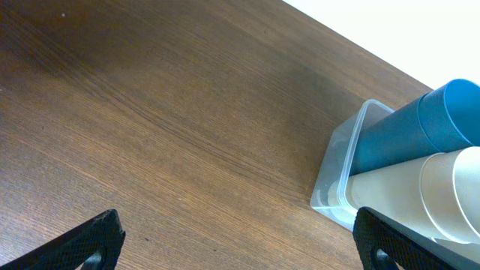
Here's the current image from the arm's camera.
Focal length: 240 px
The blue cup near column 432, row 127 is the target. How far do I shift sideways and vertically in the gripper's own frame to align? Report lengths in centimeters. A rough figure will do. Move 21 centimeters right and 4 centimeters down.
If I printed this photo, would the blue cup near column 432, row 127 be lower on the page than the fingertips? No.
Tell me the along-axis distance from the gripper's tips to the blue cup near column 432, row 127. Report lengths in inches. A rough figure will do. Estimated 7 inches.
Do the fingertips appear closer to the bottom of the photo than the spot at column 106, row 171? Yes.
